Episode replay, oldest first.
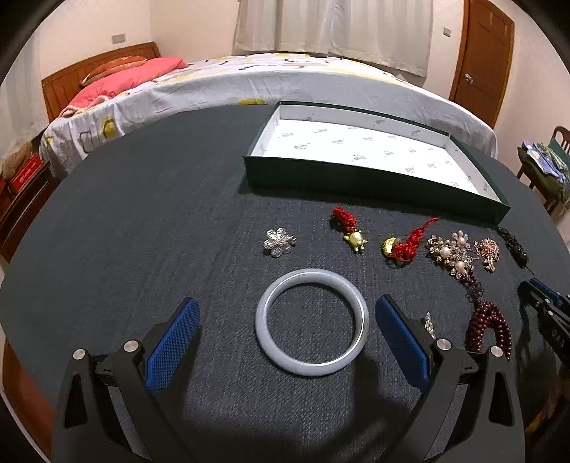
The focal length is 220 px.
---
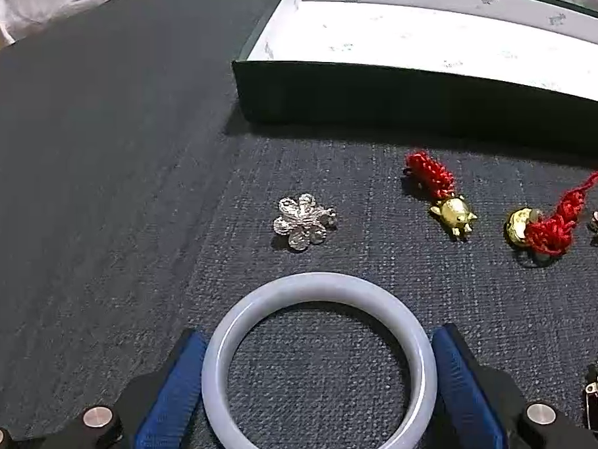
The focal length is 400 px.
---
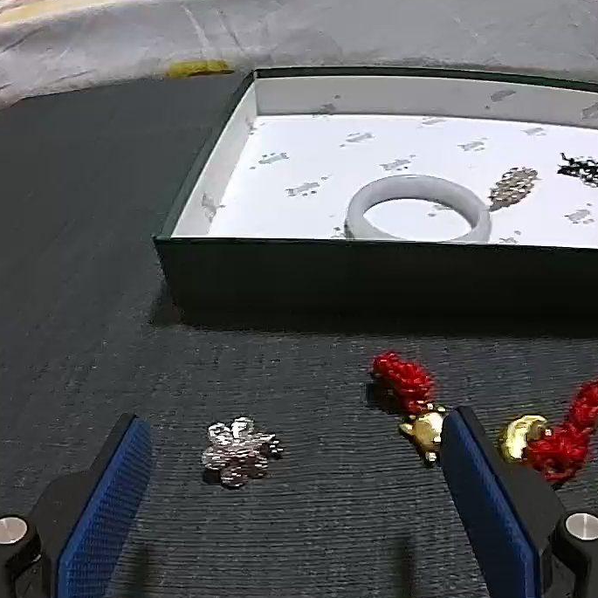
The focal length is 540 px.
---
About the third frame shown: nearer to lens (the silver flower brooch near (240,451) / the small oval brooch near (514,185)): The silver flower brooch
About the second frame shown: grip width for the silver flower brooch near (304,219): 2.1 cm
